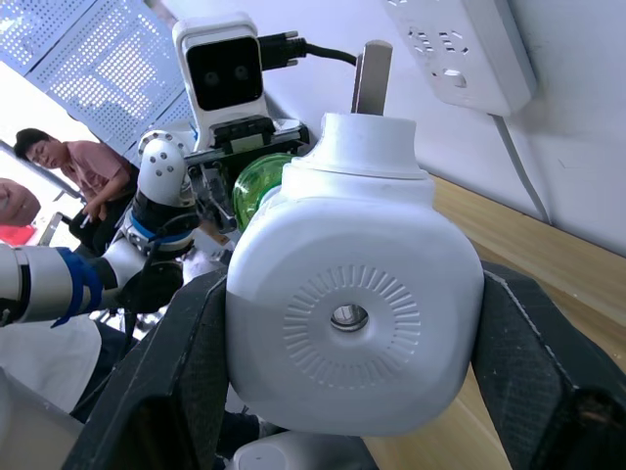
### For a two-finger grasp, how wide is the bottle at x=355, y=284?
6 cm

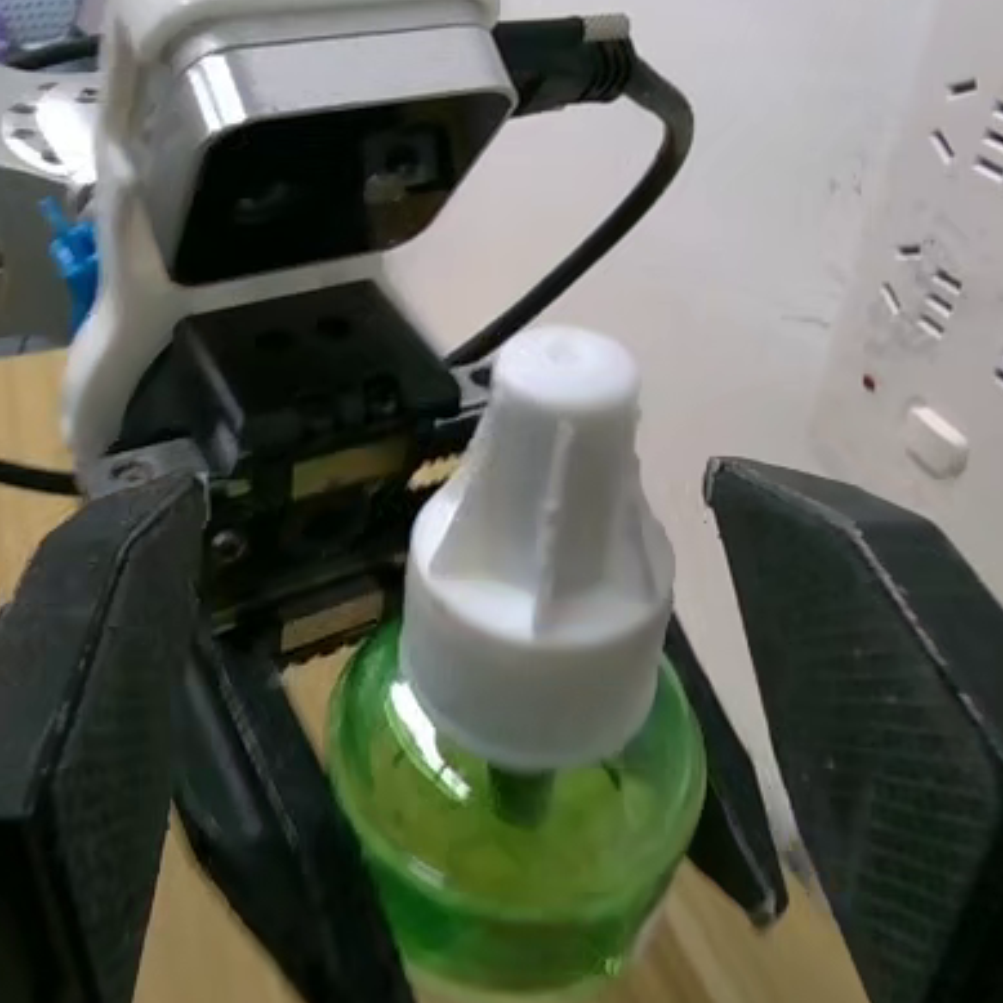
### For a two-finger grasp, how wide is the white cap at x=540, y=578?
3 cm

